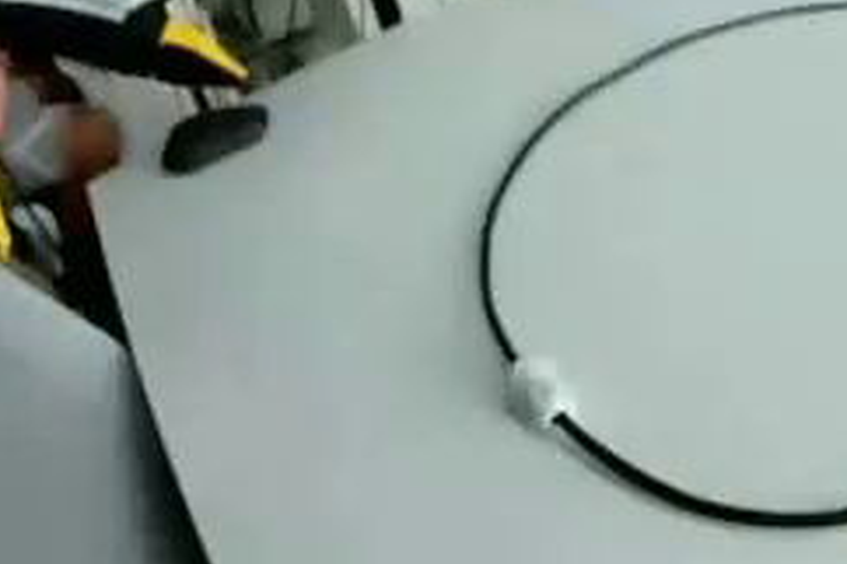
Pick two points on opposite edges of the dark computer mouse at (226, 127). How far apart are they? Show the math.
Real size ~ 9.3 cm
Edges: (163, 159), (263, 109)
Apparent size = sqrt((263 - 163)**2 + (159 - 109)**2) = 112 px
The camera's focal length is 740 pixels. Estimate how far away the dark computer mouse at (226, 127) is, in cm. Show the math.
Distance from the camera = focal length * real size / apparent size = 740 * 9.3 / 112 = 61.4 cm
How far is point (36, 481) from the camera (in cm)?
30.3
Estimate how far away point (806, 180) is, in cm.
38.3
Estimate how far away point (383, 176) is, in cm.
50.3
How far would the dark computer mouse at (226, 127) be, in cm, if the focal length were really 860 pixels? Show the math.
Distance from the camera = focal length * real size / apparent size = 860 * 9.3 / 112 = 71.4 cm
